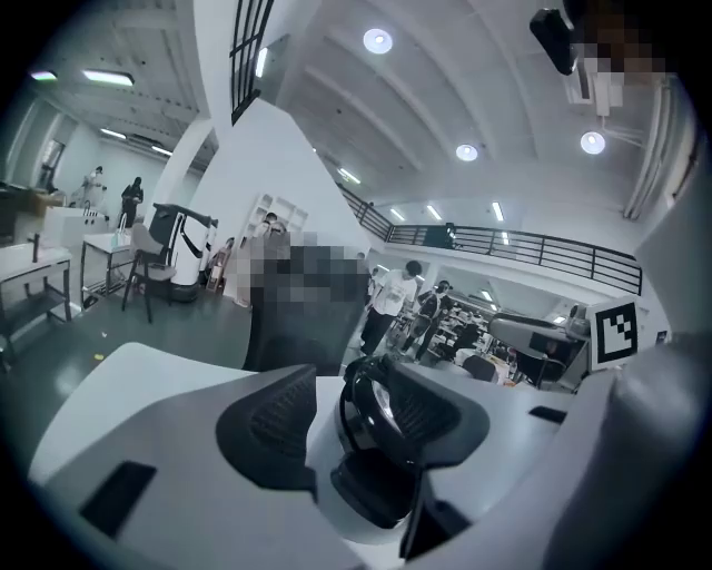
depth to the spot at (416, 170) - 5.65 m
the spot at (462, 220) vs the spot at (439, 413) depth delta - 5.97 m
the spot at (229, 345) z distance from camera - 1.45 m
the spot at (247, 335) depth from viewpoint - 1.77 m
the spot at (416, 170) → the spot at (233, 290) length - 7.02 m
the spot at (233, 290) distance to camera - 2.50 m
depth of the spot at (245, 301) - 2.54 m
